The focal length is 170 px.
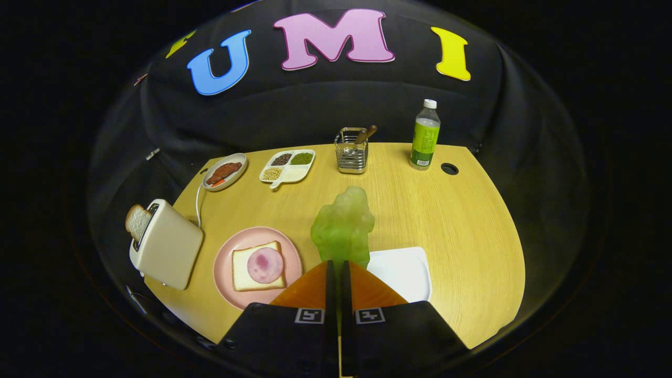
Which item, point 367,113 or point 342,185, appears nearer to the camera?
point 342,185

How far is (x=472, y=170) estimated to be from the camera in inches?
16.06

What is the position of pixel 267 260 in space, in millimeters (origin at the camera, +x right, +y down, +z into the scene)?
(-132, 133, 269)

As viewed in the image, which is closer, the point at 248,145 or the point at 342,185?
the point at 342,185

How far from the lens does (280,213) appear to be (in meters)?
0.391

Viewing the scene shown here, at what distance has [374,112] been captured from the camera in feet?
1.765

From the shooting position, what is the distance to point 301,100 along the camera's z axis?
504 mm

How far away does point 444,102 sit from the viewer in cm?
46.6

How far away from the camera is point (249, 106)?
50.8 cm

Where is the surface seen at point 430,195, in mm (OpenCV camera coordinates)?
(211, -2, 369)

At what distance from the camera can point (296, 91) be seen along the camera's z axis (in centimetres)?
47.3

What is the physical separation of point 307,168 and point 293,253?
28.9 cm

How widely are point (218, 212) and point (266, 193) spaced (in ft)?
0.577

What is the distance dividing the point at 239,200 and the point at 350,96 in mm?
523

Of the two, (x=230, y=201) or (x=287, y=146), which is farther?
(x=287, y=146)

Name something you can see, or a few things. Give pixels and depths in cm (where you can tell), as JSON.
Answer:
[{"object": "greens", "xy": [344, 226]}, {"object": "white tray", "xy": [407, 273], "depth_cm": 24.5}, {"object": "toaster", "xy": [168, 244]}, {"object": "pink plate", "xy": [226, 262], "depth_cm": 27.9}]

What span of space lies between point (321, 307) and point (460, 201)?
0.401m

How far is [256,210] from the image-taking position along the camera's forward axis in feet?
1.345
